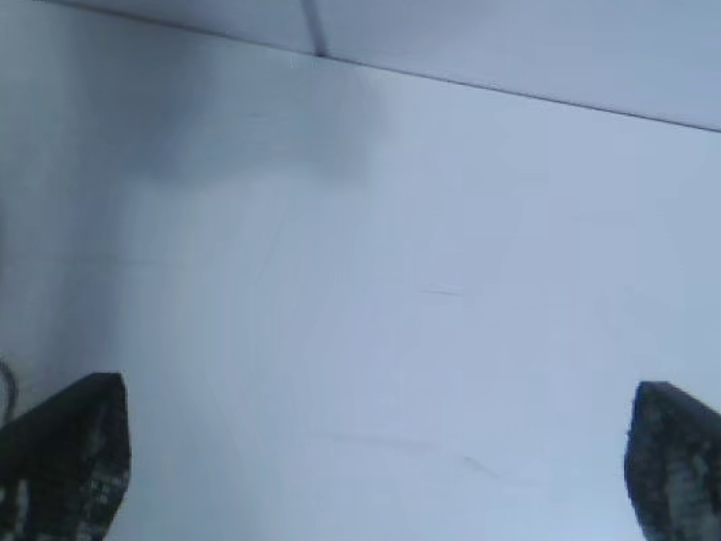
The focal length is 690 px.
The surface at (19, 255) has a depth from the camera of 14 inches.
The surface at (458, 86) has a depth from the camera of 14 inches.
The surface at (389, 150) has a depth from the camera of 14 inches.
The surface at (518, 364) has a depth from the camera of 13 inches.
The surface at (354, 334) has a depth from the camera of 13 inches.
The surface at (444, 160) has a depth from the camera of 14 inches.
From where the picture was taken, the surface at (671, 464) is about 4 inches away.
